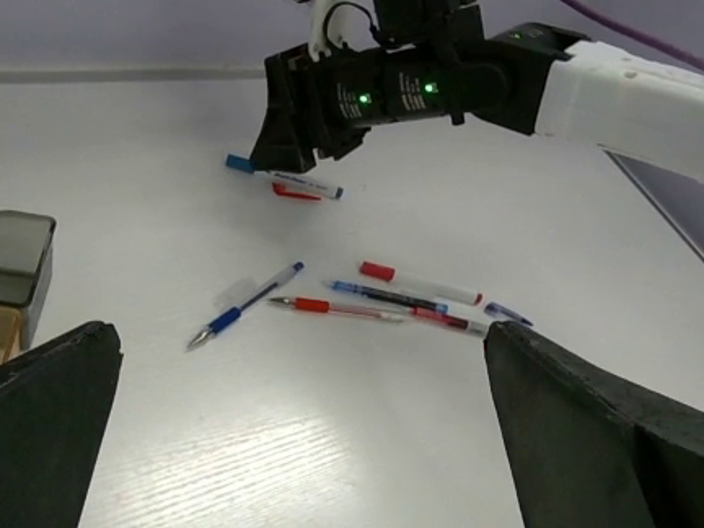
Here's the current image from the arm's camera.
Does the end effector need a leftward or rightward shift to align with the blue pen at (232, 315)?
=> Easy: left.
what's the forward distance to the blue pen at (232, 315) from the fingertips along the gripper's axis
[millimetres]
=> That'd be 211 mm.
